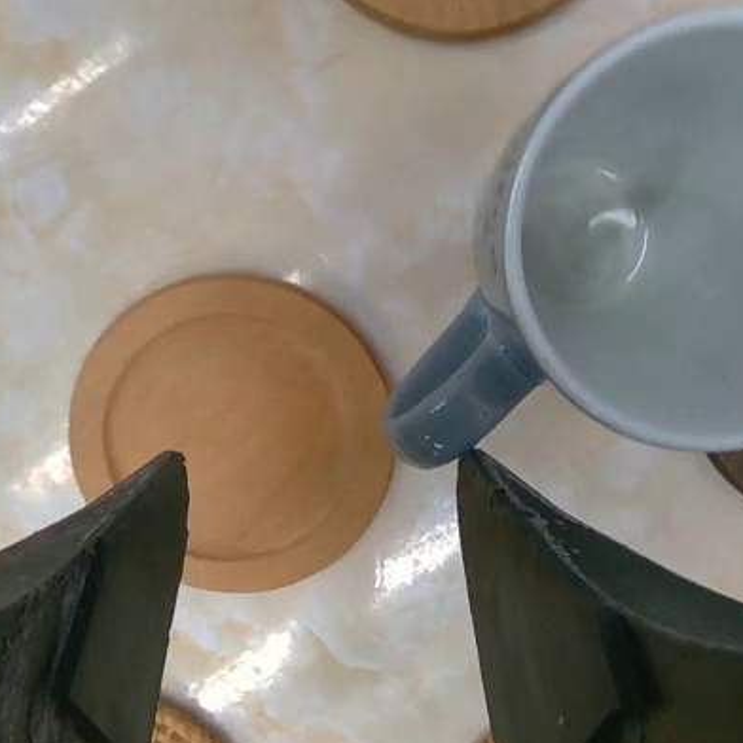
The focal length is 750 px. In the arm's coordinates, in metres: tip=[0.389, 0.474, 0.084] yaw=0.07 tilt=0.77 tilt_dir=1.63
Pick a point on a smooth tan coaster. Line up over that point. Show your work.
Smooth tan coaster: pixel (232, 370)
Spot straight below the gripper: (326, 420)
Offset right in the picture ≈ -0.025 m
Offset up in the picture ≈ 0.014 m
Picture right, in the arm's axes = (cos(yaw), sin(yaw)) = (cos(0.07), sin(0.07)) = (0.998, 0.070)
Picture up, in the arm's axes = (-sin(yaw), cos(yaw)) = (-0.070, 0.998)
Move = offset right × picture right + offset up × picture up = -0.025 × (0.998, 0.070) + 0.014 × (-0.070, 0.998) = (-0.026, 0.012) m
New position = tip + move = (0.389, 0.474) + (-0.026, 0.012) = (0.363, 0.486) m
Distance to move = √((-0.026)² + 0.012²) = 0.029 m
Lined up before moving (within 0.02 m)? 0.029 ≥ 0.02, so no
